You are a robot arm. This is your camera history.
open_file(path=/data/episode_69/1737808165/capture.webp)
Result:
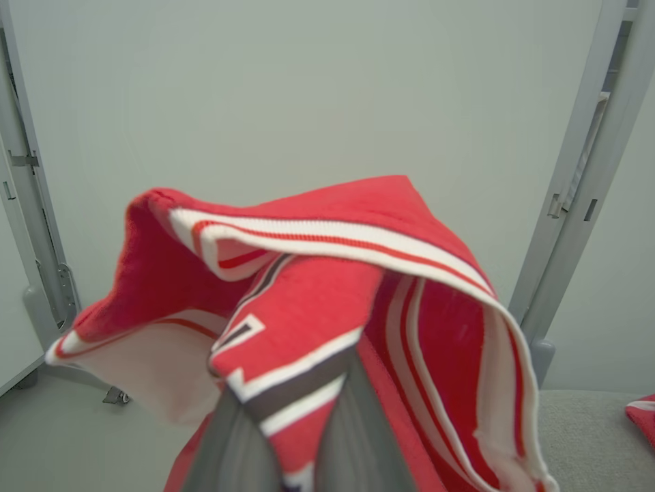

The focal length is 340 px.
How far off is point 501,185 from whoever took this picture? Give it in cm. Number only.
56.0
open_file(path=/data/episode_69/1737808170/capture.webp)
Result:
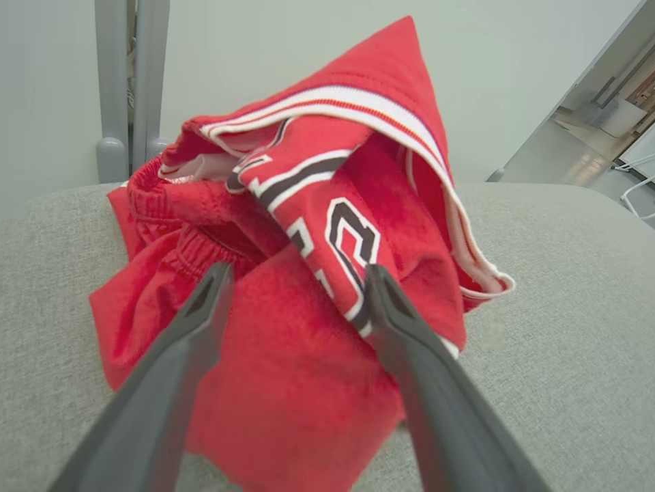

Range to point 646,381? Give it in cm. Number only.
27.2
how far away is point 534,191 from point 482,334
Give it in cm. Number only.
40.2
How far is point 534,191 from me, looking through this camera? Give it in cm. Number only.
55.7
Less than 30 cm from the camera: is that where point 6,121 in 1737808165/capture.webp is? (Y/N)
N
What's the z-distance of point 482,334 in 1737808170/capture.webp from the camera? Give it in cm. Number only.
24.7
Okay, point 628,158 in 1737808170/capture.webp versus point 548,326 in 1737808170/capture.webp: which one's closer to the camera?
point 548,326 in 1737808170/capture.webp
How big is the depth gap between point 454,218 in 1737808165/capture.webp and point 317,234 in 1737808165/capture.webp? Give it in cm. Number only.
50.3
